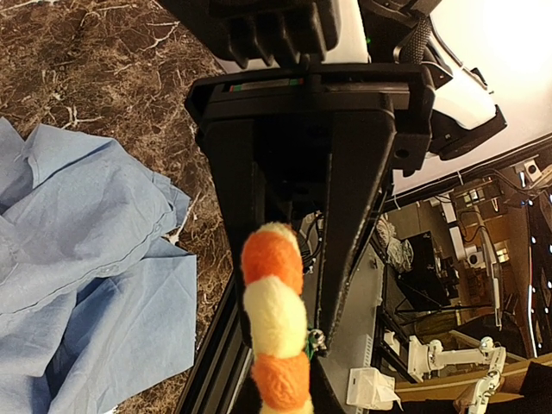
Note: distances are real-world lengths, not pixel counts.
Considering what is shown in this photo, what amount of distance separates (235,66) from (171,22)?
0.201 meters

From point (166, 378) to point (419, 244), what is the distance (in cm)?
396.8

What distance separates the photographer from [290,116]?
0.330 feet

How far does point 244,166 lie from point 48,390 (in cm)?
26.7

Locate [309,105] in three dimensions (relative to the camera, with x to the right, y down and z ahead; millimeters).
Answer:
(13, -34, 98)

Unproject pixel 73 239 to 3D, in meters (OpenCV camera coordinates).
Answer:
(-0.161, 0.027, 0.203)

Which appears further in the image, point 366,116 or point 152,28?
point 152,28

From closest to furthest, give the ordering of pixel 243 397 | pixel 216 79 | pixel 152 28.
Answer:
pixel 243 397 < pixel 216 79 < pixel 152 28

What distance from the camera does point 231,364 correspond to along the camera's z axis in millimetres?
399

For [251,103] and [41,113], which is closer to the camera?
[251,103]

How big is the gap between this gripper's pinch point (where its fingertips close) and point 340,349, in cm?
62.6

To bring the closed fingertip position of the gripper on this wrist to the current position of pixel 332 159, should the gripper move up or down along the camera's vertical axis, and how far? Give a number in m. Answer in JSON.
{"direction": "up", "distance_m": 0.068}

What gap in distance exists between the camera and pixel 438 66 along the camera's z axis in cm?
18.3

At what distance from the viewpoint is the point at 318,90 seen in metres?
0.100

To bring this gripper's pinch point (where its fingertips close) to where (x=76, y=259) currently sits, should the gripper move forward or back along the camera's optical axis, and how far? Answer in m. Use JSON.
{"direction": "forward", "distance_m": 0.090}

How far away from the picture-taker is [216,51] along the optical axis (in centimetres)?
7.2

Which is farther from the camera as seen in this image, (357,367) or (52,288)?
(357,367)

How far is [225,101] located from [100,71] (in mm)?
405

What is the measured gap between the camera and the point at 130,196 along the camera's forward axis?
0.257 meters

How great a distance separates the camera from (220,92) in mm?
112

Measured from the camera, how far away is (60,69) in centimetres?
32.2

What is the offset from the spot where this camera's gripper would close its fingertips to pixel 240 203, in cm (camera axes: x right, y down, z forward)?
(-1.3, -5.5, 0.7)

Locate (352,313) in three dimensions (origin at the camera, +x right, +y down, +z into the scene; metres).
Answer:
(0.211, 0.284, 0.724)

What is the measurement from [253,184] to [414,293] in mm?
3901

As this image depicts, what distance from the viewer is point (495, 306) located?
0.504 metres

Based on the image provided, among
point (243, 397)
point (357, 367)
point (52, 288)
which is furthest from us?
point (357, 367)
